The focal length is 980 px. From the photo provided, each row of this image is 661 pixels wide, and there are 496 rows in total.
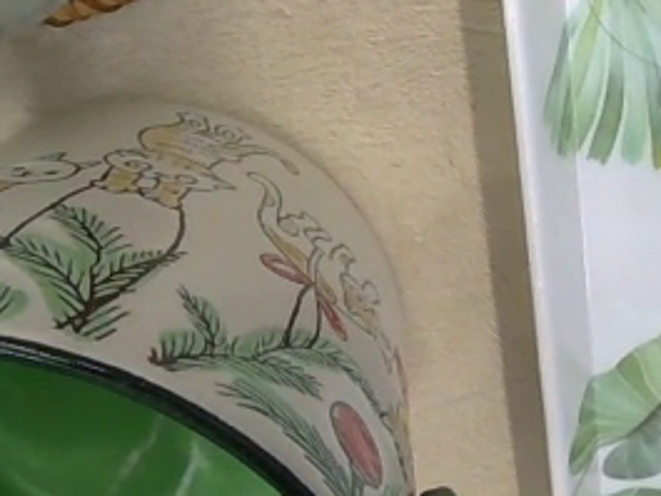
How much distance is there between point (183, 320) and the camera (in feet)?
0.36

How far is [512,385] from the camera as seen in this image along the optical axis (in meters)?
0.22

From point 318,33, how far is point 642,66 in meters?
0.06

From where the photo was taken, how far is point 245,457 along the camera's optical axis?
0.322 feet

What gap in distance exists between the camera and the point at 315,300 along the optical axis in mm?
134

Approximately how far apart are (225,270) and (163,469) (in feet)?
0.26

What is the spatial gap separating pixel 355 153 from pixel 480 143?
0.03 m

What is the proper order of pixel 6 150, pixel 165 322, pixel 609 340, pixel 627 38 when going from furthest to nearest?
1. pixel 609 340
2. pixel 627 38
3. pixel 6 150
4. pixel 165 322

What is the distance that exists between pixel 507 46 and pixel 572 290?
0.05 m

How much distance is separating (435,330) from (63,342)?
126mm

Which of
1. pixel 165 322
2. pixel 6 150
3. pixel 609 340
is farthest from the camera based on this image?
pixel 609 340

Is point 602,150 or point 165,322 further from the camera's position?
point 602,150

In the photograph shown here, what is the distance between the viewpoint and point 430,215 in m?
0.20

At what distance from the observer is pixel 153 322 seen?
0.11 meters

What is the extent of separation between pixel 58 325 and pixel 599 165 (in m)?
0.12

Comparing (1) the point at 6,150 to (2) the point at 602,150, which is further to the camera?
(2) the point at 602,150

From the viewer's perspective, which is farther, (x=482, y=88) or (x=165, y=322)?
(x=482, y=88)

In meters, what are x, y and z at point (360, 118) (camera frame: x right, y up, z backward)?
(0.006, 0.025, -0.200)

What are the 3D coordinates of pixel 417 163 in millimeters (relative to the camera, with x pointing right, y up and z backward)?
(18, 17, -202)

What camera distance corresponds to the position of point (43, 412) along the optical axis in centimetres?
18.6

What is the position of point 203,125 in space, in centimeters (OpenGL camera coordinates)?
(-2.2, 2.1, -18.0)

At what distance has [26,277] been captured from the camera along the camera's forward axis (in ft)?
0.36

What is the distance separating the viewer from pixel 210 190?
0.483ft
